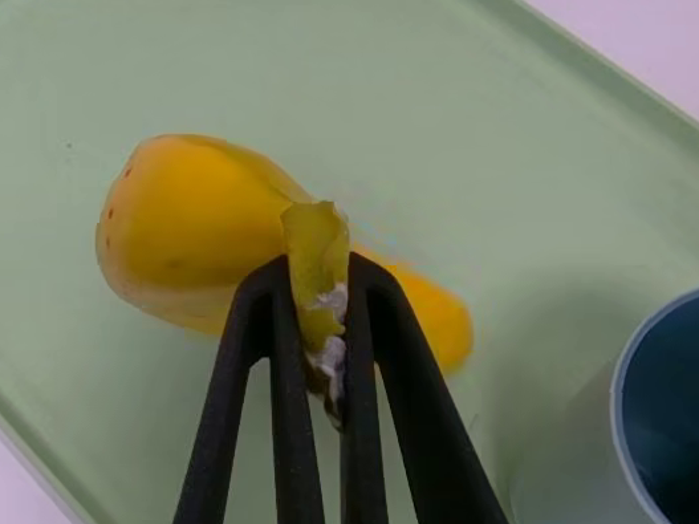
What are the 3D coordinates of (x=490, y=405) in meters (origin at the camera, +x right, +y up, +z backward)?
(0.047, -0.049, -0.301)

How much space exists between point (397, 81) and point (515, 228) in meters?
0.079

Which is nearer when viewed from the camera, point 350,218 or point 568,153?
point 350,218

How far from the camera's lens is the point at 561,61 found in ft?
1.227

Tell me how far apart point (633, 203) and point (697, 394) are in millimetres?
117

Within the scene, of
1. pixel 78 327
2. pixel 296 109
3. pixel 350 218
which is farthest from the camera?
pixel 296 109

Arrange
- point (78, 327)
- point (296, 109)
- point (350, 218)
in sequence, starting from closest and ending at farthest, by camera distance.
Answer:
point (78, 327) → point (350, 218) → point (296, 109)

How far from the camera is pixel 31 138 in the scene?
0.334 m

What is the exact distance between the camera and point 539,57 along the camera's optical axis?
375 mm

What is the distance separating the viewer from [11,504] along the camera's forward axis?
269mm

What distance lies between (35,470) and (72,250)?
8.4 cm

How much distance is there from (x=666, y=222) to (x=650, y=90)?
2.18 inches

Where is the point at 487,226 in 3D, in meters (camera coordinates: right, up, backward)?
(0.050, 0.013, -0.335)

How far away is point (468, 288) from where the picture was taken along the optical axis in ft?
1.056

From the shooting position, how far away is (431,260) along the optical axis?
326 mm

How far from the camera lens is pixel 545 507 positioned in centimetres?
23.6

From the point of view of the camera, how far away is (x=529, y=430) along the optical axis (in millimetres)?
298

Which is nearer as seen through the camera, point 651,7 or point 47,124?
point 47,124

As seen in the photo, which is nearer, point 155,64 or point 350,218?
point 350,218

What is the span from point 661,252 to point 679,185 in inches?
1.26

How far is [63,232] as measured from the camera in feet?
1.036

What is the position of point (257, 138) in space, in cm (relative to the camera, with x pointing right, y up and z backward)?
(-3.7, 4.9, -34.4)

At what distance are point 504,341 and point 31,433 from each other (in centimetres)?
16.8
